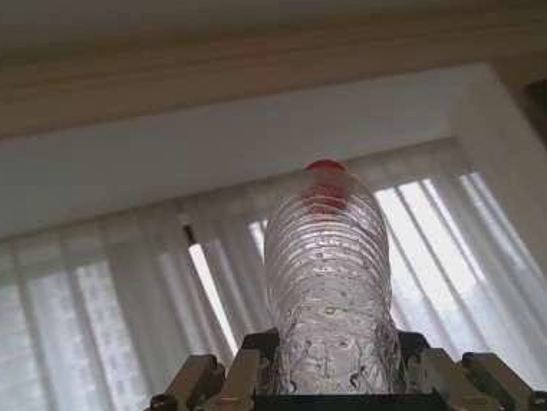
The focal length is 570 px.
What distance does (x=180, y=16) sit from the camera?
1.811 meters

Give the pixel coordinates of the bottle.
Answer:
[330,283]

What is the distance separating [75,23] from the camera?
5.522 ft

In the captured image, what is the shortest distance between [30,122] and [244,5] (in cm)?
76.5

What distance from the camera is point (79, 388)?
2116 millimetres

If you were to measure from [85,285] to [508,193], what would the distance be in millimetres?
1818

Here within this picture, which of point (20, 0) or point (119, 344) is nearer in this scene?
point (20, 0)

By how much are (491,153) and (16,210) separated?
1.939 m

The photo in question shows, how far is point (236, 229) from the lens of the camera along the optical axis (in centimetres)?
262.3

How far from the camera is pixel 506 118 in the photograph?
2.334 m

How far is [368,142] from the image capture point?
8.688 ft

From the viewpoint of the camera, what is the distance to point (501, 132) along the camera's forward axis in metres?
2.369

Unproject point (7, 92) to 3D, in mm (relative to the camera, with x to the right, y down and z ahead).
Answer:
(-775, -330, 1697)

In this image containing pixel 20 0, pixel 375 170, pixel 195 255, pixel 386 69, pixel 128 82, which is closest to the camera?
pixel 20 0

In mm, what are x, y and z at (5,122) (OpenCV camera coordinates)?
(-771, -238, 1669)

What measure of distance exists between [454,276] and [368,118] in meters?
0.940

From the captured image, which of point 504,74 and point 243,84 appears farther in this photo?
point 504,74

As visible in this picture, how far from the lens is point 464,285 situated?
2741 millimetres
